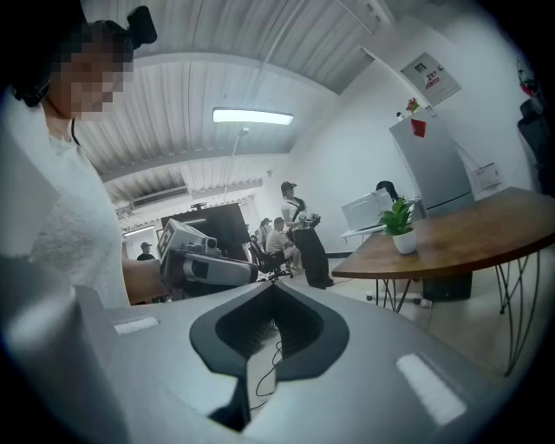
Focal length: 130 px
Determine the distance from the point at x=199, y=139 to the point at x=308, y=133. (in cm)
around 208.4 cm
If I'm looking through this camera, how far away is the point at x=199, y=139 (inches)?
around 72.7 in
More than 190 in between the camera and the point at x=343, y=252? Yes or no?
no
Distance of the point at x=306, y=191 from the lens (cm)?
around 292.9 cm
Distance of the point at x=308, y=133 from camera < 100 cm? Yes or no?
no
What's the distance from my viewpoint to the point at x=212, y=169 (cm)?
around 287.4 cm
